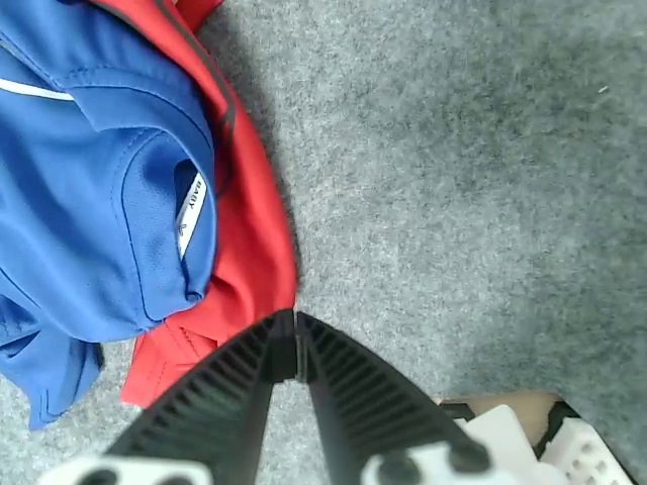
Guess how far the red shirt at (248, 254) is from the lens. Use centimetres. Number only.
20.6
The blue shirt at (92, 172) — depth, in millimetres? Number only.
182
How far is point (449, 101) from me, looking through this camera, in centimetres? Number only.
20.6
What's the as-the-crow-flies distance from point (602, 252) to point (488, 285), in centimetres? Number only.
5.1
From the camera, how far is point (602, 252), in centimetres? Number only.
20.7
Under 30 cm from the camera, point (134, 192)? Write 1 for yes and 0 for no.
1
